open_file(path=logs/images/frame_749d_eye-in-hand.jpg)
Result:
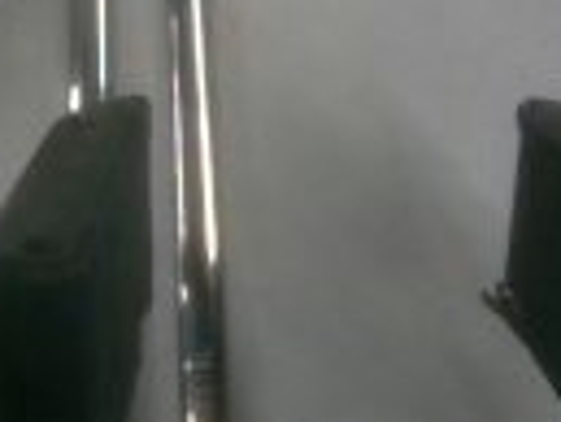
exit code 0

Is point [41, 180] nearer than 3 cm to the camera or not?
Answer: no
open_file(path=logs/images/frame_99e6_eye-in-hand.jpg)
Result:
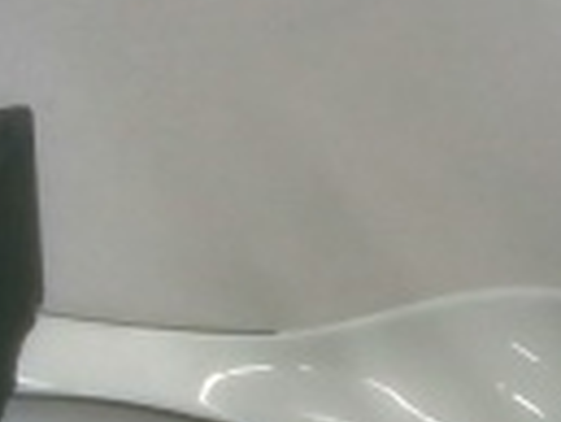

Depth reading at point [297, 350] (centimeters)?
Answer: Point [297, 350] sits about 16.7 cm away.
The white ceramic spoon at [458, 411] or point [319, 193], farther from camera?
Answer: That's point [319, 193].
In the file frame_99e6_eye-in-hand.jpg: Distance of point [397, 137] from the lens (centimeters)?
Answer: The camera is 19.8 cm from point [397, 137].
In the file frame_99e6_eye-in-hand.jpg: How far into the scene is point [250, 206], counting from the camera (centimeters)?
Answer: 19.2 cm, roughly.
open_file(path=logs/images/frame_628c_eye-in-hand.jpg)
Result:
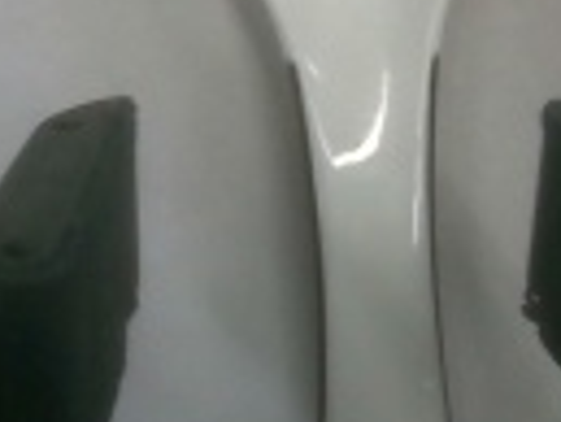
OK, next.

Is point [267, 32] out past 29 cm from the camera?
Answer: no
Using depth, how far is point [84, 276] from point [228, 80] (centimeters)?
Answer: The distance is about 5.9 cm.
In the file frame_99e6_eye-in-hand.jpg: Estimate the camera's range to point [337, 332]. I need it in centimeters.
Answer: 16.9 cm from the camera.
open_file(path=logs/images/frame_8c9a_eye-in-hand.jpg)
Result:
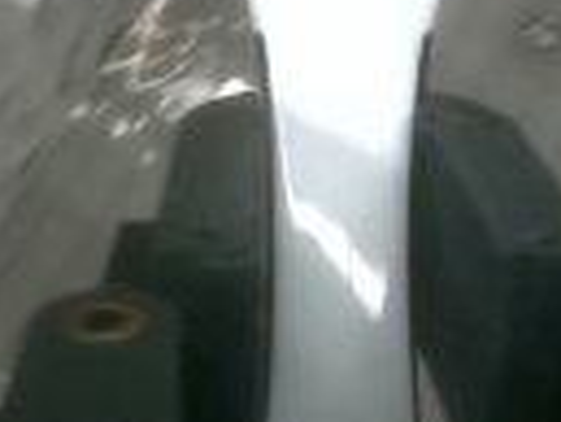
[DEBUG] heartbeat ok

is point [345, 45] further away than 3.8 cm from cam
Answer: yes
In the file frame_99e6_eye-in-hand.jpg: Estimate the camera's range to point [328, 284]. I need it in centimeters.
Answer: Looks like 18.5 cm.
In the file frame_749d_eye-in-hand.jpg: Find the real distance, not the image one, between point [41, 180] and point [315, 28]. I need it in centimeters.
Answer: The distance is about 5.6 cm.
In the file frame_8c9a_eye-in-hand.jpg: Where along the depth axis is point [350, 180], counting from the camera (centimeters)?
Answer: It's about 8.6 cm away.
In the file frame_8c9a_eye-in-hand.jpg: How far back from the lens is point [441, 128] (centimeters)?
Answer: It's 8.6 cm away.
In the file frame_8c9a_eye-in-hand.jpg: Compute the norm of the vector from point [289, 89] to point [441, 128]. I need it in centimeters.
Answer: About 1.4 cm, straight-line.
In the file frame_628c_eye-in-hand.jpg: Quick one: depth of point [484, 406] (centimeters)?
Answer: About 12.8 cm from the camera.
